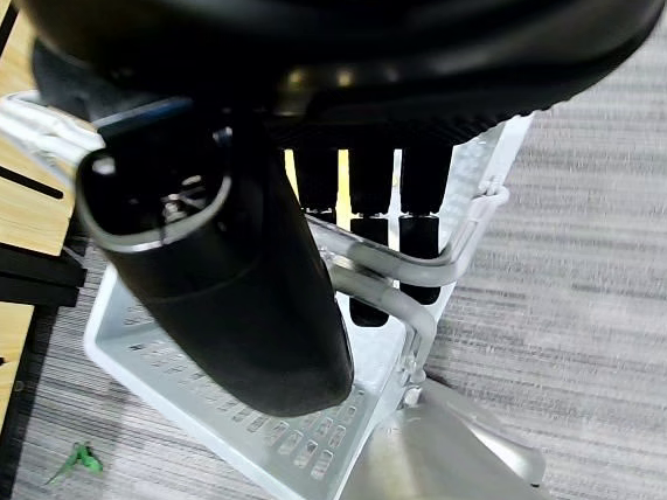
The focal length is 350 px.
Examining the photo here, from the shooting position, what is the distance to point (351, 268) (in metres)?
0.104

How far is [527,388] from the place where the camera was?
1.739ft

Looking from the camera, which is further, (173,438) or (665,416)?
(173,438)

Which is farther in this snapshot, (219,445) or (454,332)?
(454,332)

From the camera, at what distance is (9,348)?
0.676 metres

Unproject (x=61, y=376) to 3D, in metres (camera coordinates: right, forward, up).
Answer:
(-0.553, 0.730, -0.258)

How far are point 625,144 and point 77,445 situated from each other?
1.139 metres

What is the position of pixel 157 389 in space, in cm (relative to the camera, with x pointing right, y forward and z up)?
(-15.7, 31.8, -12.5)

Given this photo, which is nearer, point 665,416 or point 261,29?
point 261,29

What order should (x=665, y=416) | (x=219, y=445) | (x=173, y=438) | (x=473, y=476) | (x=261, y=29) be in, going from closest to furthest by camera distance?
(x=261, y=29), (x=473, y=476), (x=219, y=445), (x=665, y=416), (x=173, y=438)

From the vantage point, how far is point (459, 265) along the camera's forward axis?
5.10 inches

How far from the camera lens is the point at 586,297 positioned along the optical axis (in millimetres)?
541

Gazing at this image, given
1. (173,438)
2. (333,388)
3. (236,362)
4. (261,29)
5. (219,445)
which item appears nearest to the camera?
(261,29)

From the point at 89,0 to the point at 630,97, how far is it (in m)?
0.810

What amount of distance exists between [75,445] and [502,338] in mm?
821

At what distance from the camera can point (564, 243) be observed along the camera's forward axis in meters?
0.567

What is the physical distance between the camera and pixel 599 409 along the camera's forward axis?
0.501 m

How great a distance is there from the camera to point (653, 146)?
570 mm

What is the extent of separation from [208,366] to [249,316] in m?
0.020

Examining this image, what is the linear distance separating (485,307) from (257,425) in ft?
1.358

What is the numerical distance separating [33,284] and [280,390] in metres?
0.818

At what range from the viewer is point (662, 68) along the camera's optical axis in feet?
1.957

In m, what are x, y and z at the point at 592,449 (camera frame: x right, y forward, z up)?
(0.378, 0.492, -0.290)
